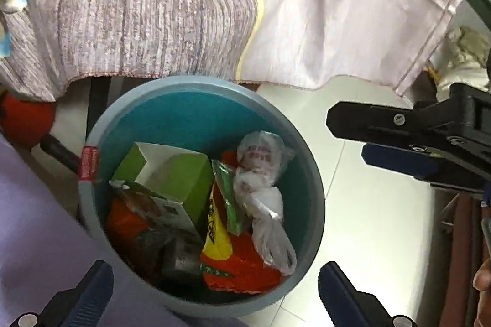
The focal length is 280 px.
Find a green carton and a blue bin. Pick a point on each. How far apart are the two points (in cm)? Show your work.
Green carton: pixel (164, 183), depth: about 26.3 cm
Blue bin: pixel (197, 113), depth: about 30.4 cm
Difference in the image plane: about 8.4 cm
Depth difference = 30.4 - 26.3 = 4.1 cm
Straight-line distance = sqrt(difference in the image plane^2 + depth difference^2) = sqrt(8.4^2 + 4.1^2) = 9.3 cm
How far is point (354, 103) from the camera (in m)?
0.116
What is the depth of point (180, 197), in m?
0.255
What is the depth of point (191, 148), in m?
0.346
